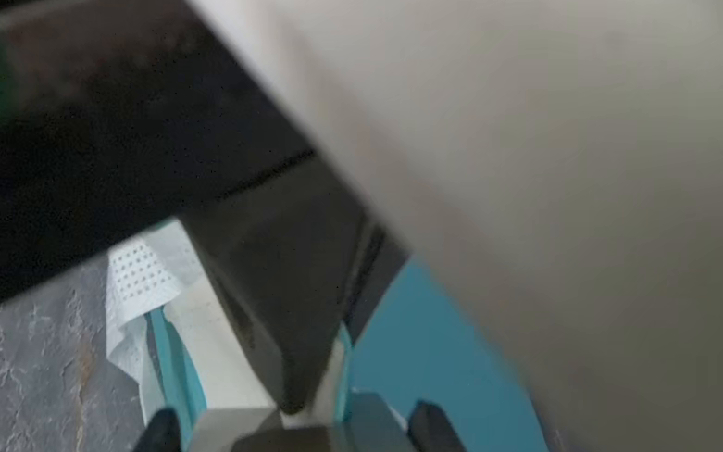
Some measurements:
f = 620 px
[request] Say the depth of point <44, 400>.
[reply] Roughly 31 cm
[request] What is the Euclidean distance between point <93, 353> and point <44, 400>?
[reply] Roughly 3 cm
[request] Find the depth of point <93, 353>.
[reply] Roughly 32 cm
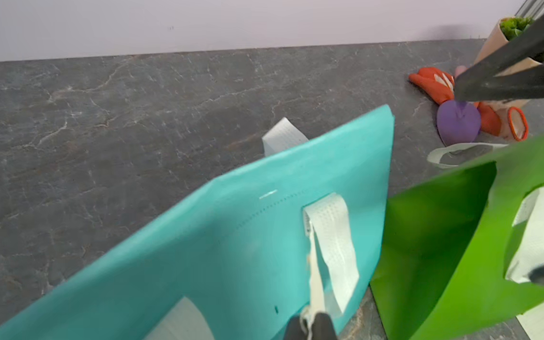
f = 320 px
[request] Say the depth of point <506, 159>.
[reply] Roughly 21 cm
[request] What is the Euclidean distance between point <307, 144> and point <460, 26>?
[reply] Roughly 71 cm
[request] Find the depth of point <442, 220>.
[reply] Roughly 28 cm
